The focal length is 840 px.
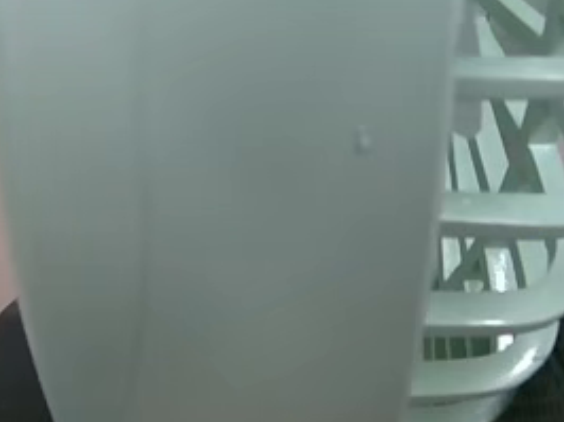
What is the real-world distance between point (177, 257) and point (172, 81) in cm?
1.2

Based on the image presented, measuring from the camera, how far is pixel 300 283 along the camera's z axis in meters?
0.06

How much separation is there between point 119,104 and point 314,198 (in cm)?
1.4

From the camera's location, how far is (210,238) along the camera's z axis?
2.20 inches

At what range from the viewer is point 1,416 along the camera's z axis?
0.211 feet

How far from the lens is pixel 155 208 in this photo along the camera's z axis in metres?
0.06

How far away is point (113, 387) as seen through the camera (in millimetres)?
59

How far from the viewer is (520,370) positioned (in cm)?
6.8

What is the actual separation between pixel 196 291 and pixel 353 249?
0.036 ft

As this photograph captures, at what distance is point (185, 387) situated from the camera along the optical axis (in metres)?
0.06

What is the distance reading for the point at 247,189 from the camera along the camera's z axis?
0.06 metres

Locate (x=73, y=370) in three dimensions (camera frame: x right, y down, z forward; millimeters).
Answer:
(-15, 11, 59)

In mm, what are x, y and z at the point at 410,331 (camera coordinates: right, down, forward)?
(9, 8, 58)

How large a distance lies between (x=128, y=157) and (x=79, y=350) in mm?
14

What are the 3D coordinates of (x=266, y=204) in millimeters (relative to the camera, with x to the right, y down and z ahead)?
(-1, 0, 56)

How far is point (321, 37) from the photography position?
0.06 meters
